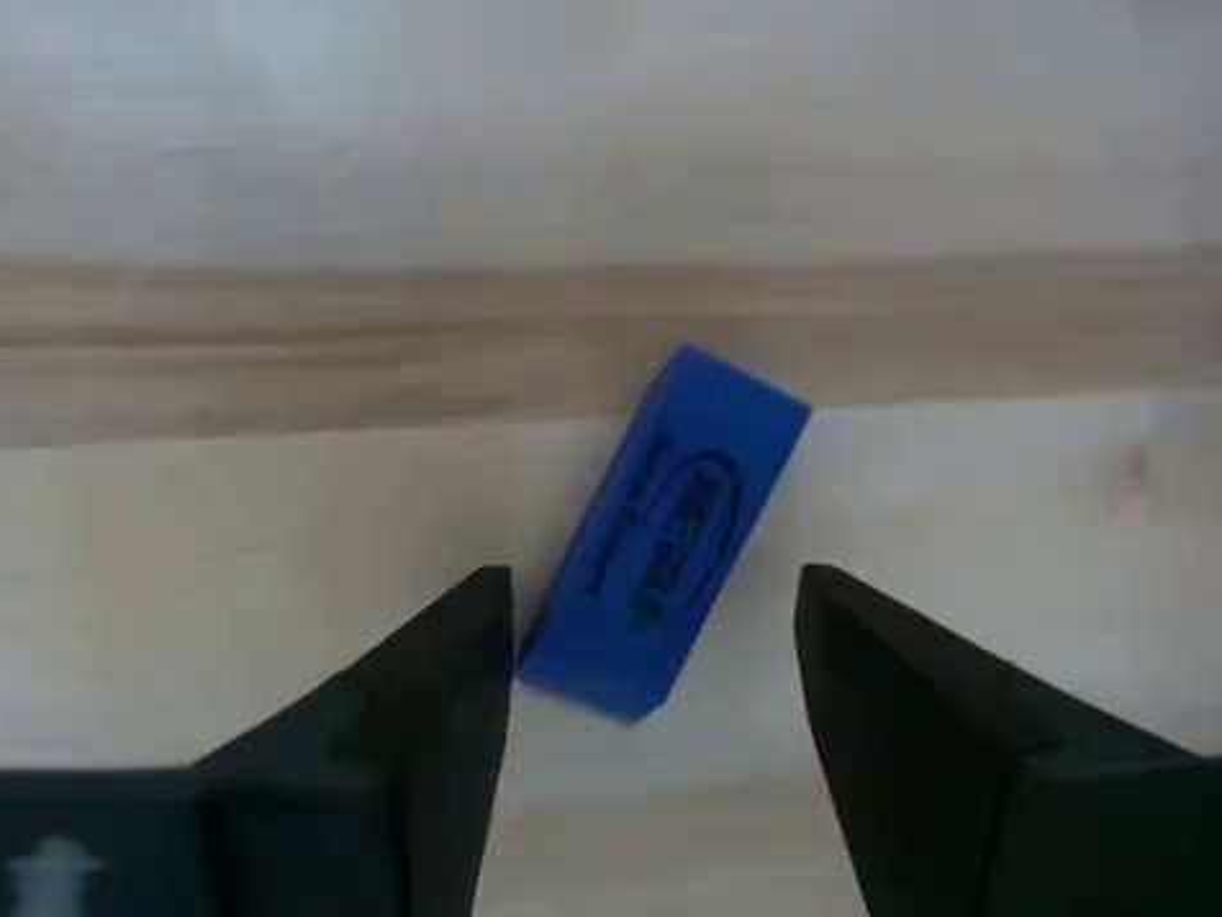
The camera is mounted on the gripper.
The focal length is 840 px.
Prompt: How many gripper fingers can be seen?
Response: Two

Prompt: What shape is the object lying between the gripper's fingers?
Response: A rectangular block

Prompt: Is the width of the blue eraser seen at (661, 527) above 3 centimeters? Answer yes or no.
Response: No.

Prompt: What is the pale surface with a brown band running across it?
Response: A wooden surface

